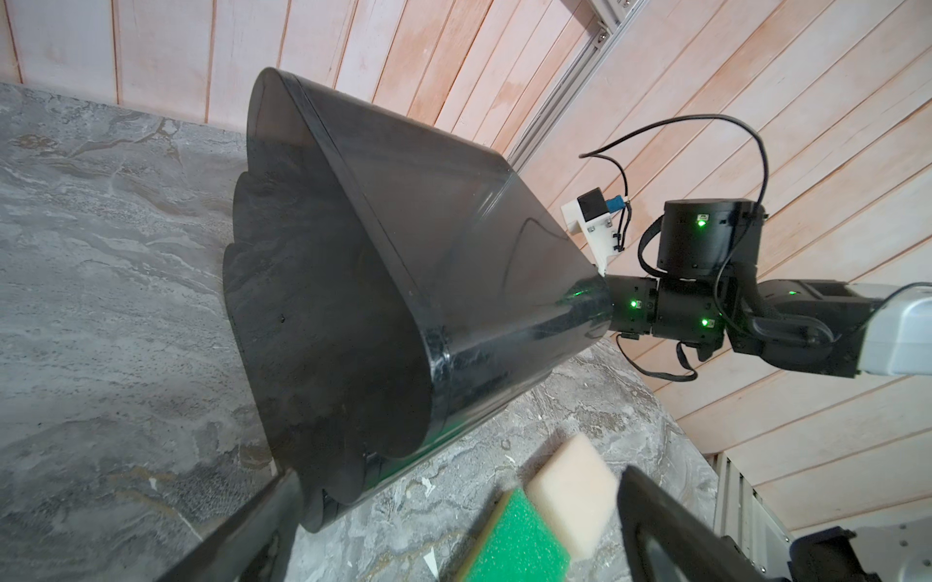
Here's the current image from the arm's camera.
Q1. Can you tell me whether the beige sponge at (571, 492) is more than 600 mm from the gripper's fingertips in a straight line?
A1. no

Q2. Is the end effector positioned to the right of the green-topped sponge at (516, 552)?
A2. no

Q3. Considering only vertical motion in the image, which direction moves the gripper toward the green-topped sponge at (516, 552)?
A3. down

